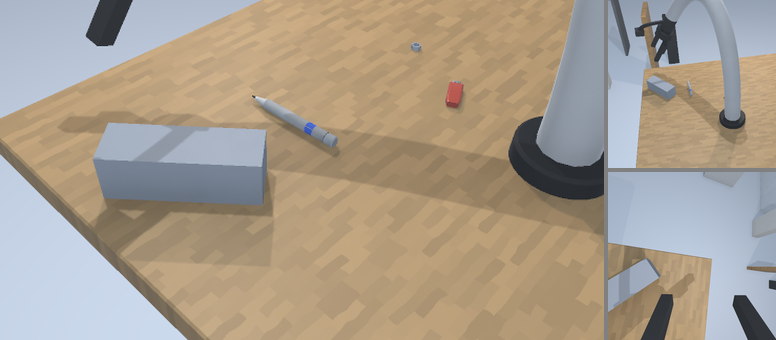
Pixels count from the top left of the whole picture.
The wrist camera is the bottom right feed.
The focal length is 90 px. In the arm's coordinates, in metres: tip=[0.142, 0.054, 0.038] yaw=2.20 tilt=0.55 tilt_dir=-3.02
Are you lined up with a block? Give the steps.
Block: pixel (630, 282)
Spot straight below the gripper: (685, 283)
Error right in the picture ≈ -0.105 m
Error up in the picture ≈ 0.013 m
Picture right, in the arm's axes = (cos(yaw), sin(yaw)) = (cos(2.20), sin(2.20)) = (-0.589, 0.808)
Picture up, in the arm's axes = (-sin(yaw), cos(yaw)) = (-0.808, -0.589)
Move = error right × picture right + error up × picture up = -0.105 × (-0.589, 0.808) + 0.013 × (-0.808, -0.589) = (0.051, -0.092) m
New position = tip + move = (0.142, 0.054) + (0.051, -0.092) = (0.193, -0.038) m
Distance to move = √(0.051² + (-0.092)²) = 0.105 m
Lined up (within 0.02 m)? 0.105 ≥ 0.02, so no
